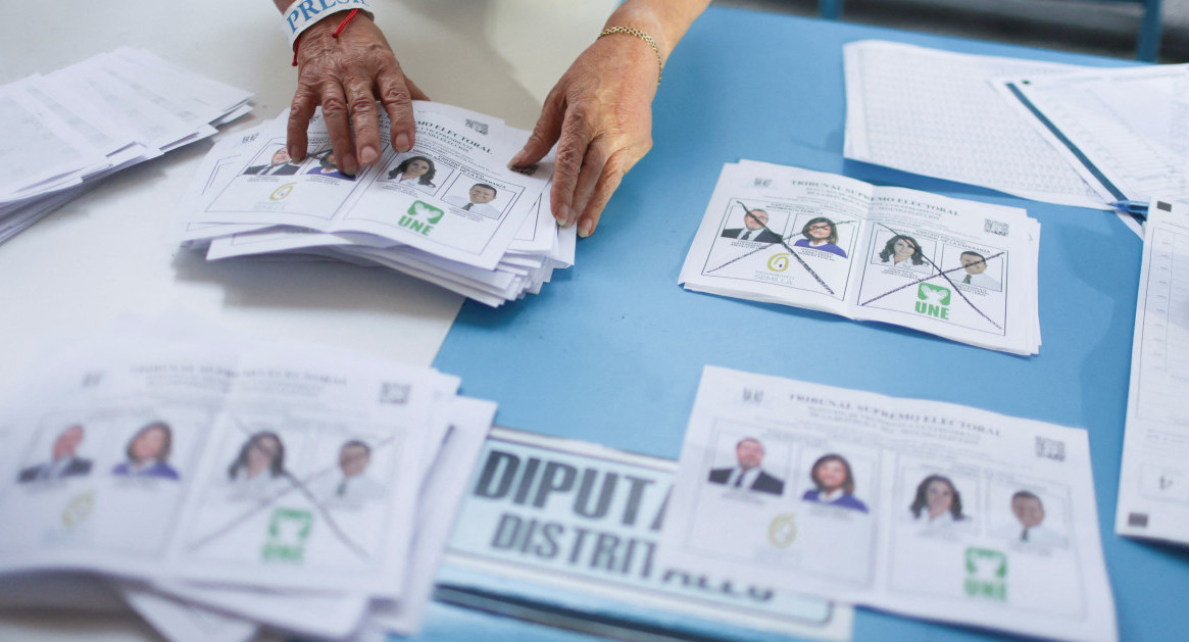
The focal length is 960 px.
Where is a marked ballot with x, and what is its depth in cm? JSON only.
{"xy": [871, 253], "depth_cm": 62.6}
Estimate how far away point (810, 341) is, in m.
0.581
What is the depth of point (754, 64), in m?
0.810
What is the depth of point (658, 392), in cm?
55.1
